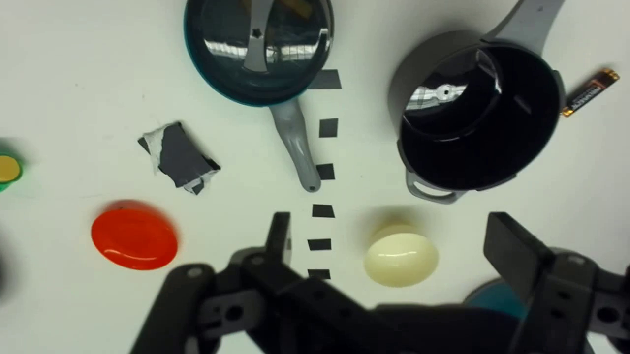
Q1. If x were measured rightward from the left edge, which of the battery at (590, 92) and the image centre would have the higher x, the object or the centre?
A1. the object

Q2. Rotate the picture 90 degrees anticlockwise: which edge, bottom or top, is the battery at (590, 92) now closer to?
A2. top

